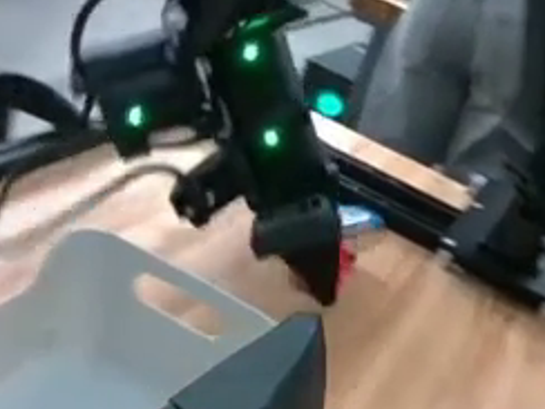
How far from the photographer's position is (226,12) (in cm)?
44.5

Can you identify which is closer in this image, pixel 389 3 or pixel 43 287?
pixel 43 287

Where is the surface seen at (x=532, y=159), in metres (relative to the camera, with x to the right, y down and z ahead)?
(0.218, -0.038, 0.583)

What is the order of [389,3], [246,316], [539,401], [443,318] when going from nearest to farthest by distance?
1. [246,316]
2. [539,401]
3. [443,318]
4. [389,3]

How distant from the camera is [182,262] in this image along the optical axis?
556 millimetres

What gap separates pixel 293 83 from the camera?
1.621ft

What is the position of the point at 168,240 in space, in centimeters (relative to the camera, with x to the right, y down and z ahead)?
(-7.7, 2.8, 57.9)

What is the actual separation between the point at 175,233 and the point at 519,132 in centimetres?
29.3

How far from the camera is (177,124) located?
490 mm

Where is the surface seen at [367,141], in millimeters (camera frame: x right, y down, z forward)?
(115, -74, 855)

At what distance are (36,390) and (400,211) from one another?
392 millimetres

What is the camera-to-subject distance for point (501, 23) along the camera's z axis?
100.6 cm

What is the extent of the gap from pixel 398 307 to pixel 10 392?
0.968 feet

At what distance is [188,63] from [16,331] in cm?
18.7

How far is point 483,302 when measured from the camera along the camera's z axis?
620 mm

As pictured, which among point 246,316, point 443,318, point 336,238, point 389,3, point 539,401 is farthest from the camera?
point 389,3

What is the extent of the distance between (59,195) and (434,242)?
1.075 ft

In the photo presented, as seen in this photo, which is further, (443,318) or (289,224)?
(443,318)

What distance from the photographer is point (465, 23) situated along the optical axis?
3.419 ft

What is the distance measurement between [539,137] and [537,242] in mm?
112

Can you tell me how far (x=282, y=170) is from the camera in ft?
1.665

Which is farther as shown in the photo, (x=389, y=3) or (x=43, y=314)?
(x=389, y=3)

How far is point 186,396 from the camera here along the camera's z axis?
0.079 meters
